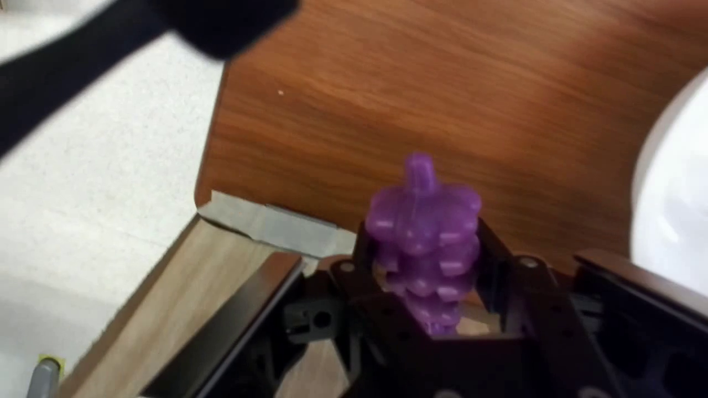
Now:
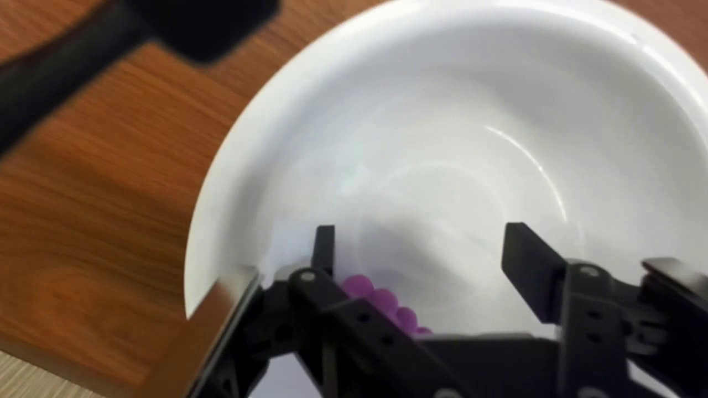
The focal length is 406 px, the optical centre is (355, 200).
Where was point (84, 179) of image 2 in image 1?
[446, 159]
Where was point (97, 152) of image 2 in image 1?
[457, 137]
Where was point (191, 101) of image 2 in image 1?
[534, 82]
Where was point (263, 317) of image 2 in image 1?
on the gripper
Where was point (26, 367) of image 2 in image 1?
hidden
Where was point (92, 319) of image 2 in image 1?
hidden
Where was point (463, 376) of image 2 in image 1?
on the gripper
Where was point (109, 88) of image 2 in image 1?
[469, 83]
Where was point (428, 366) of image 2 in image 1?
on the gripper
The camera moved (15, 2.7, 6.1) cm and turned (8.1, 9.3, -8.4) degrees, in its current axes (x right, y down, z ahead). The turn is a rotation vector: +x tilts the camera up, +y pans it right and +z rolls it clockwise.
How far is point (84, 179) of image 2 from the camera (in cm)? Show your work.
In image 1: (446, 159)
Lens distortion: small
Without the rotation = (446, 159) rotated by (-8.1, -9.3, 8.4) degrees = (379, 225)
Disparity in x = 379 − 84 = 295 px
Pixels from centre = 379 − 355 = 24 px
Depth = (focal length × move right − pixels from centre × move ahead) ÷ disparity = (406 × 15 − 24 × 6.1) ÷ 295 = (6090 − 146.4) ÷ 295 = 5943.6 ÷ 295 = 20.1 cm
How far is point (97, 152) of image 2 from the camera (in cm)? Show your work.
In image 1: (457, 137)
Lens distortion: small
Without the rotation = (457, 137) rotated by (-8.1, -9.3, 8.4) degrees = (392, 206)
Disparity in x = 392 − 97 = 295 px
Pixels from centre = 392 − 355 = 37 px
Depth = (focal length × move right − pixels from centre × move ahead) ÷ disparity = (406 × 15 − 37 × 6.1) ÷ 295 = (6090 − 225.7) ÷ 295 = 5864.3 ÷ 295 = 19.9 cm
